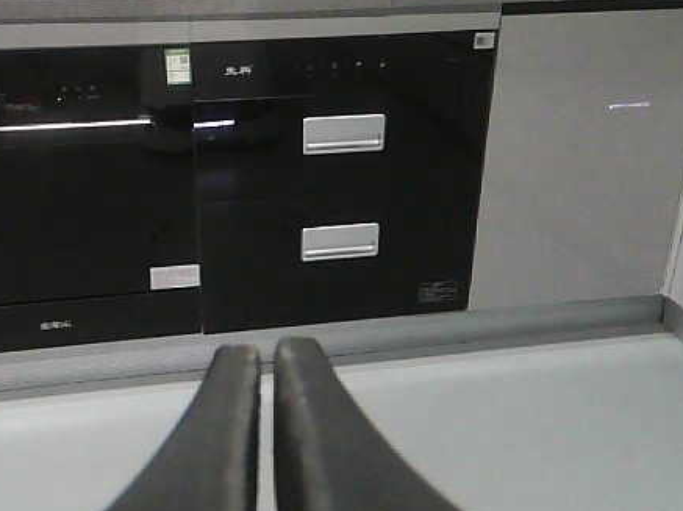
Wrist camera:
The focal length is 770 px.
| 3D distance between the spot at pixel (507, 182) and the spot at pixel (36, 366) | 3.5 feet. |
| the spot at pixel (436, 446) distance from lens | 5.0 feet. |
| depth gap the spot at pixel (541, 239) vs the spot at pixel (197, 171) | 0.9 feet. |
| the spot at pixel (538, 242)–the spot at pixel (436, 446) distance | 1.7 feet. |
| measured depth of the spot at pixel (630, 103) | 5.3 feet. |
